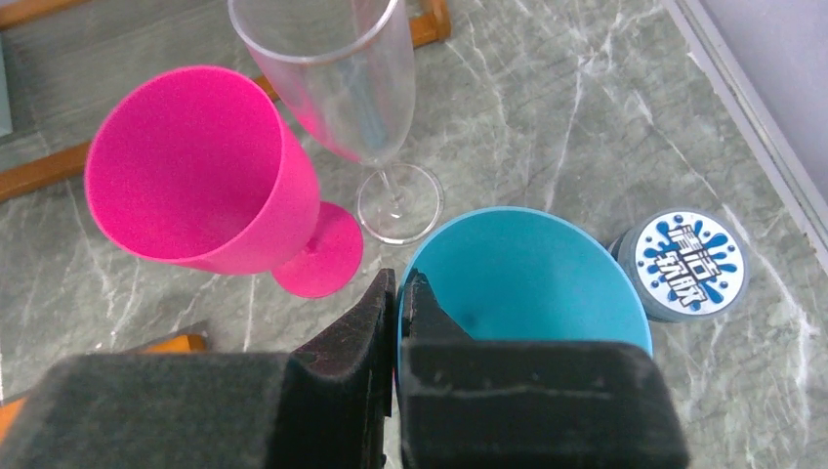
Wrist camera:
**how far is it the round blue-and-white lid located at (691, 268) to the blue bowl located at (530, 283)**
4.9 inches.

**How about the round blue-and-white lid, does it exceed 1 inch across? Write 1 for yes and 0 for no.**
1

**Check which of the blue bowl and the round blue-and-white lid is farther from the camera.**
The round blue-and-white lid.

